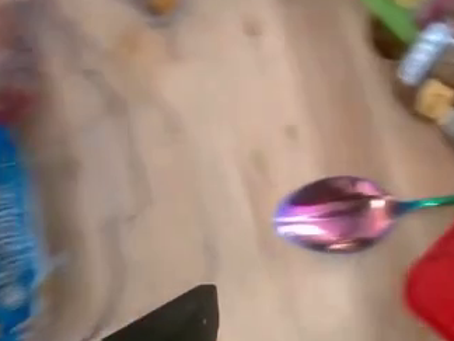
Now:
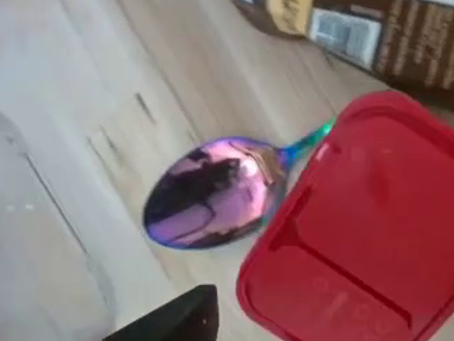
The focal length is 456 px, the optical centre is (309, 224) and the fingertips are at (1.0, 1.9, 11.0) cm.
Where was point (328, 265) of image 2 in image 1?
out of view
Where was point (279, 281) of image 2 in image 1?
[437, 281]
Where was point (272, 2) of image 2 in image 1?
[425, 92]
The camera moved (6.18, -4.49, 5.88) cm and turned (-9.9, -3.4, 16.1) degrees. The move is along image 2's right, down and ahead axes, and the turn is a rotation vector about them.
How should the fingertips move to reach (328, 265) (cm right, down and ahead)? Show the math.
In image 1: out of view, so can't triangulate
Estimated depth ≈ 10.8 cm
Right of the camera = (x - centre x) * depth / focal length = (328 - 309) * 10.8 / 456 = 0.5 cm
Down from the camera = (y - centre y) * depth / focal length = (265 - 224) * 10.8 / 456 = 1.0 cm
From the fingertips = (right, down, depth) - fingertips = (0.5, 1.0, 10.8) - (1.0, 1.9, 11.0) = (-0.5, -0.9, -0.2) cm
Between the fingers? yes
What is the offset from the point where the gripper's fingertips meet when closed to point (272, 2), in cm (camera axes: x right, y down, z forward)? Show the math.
In image 1: (425, 92)
Lens distortion: small
With the camera's turn undone = (425, 92) rotated by (9.9, 3.4, -16.1) degrees = (407, -35)
Shift in x = 407 - 272 = 135 px
Pixels from centre = 407 - 309 = 98 px
Depth = (focal length * move right - pixels from centre * move ahead) / shift = (456 * 6.18 - 98 * 5.88) / 135 = (2818.08 - 576.24) / 135 = 2241.84 / 135 = 16.6 cm
Right of the camera = (x - centre x) * depth / focal length = (272 - 309) * 16.6 / 456 = -1.3 cm
Down from the camera = (y - centre y) * depth / focal length = (2 - 224) * 16.6 / 456 = -8.1 cm
From the fingertips = (right, down, depth) - fingertips = (-1.3, -8.1, 16.6) - (1.0, 1.9, 11.0) = (-2.3, -10.0, 5.6) cm
Between the fingers? no
